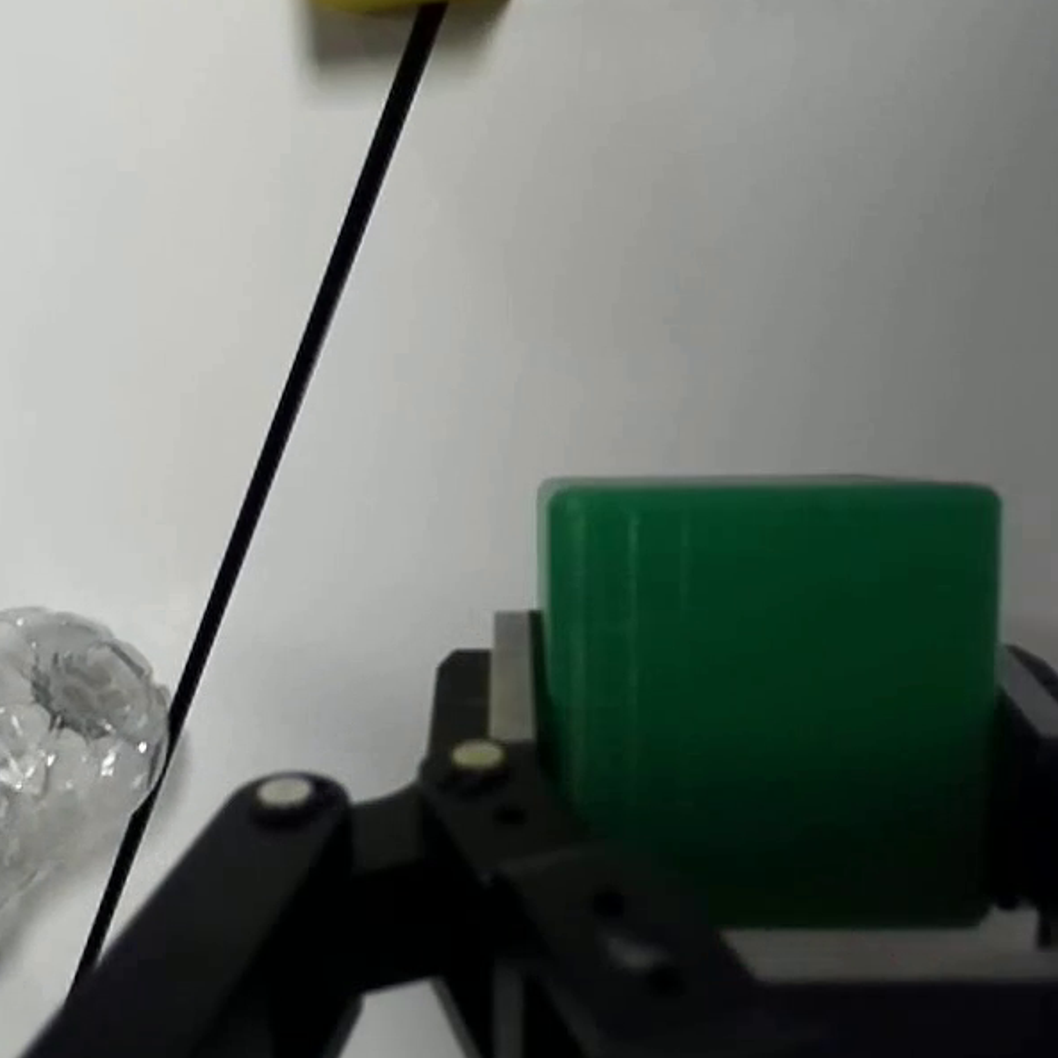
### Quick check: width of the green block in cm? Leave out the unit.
5.0

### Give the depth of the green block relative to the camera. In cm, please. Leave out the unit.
13.7

